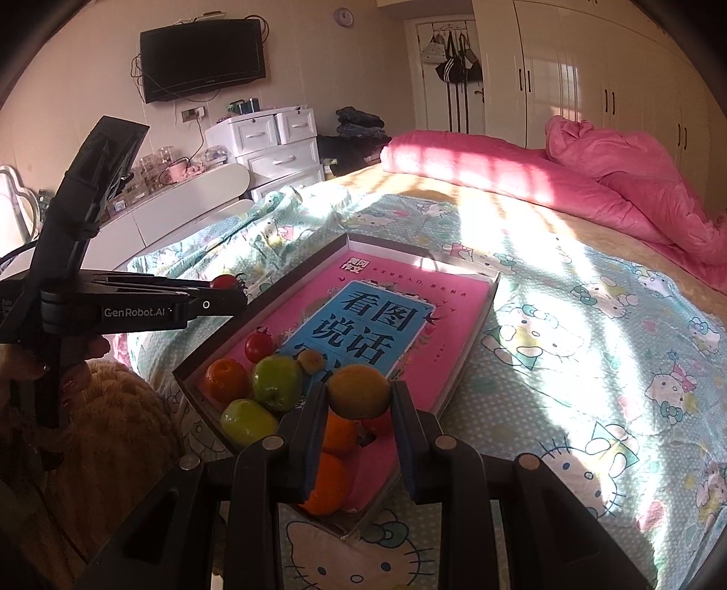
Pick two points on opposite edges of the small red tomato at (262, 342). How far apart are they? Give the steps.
Real span ≈ 3.2 cm
Edge pixels: (245, 355), (272, 335)
Span in the image = √((272 - 245)² + (355 - 335)²) = 34 px
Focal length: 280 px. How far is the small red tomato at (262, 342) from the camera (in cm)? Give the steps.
Depth = focal length × real span / span in the image = 280 × 3.2 / 34 = 26.4 cm
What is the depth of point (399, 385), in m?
0.112
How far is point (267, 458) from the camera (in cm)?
6.9
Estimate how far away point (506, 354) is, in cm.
24.2
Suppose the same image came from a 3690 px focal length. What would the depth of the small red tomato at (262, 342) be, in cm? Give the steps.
Depth = focal length × real span / span in the image = 3690 × 3.2 / 34 = 347.3 cm
